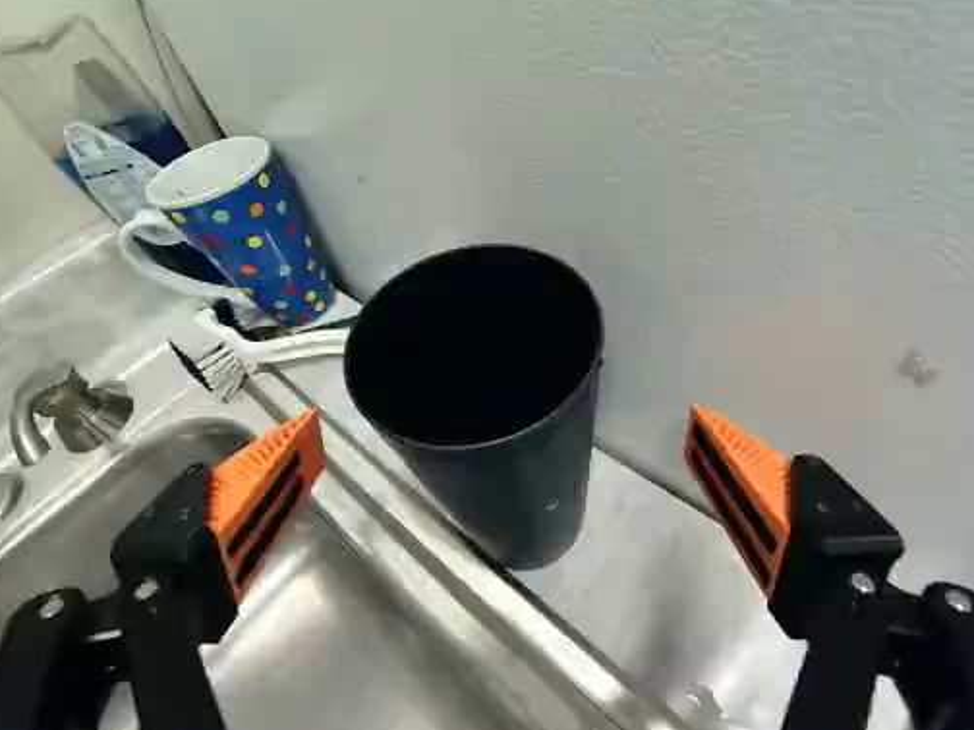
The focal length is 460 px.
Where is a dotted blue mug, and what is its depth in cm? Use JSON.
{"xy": [225, 199], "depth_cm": 31.1}
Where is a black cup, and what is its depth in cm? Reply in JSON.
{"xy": [474, 352], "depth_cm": 21.5}
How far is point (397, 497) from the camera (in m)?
0.297
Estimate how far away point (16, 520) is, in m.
0.328
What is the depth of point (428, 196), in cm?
24.7
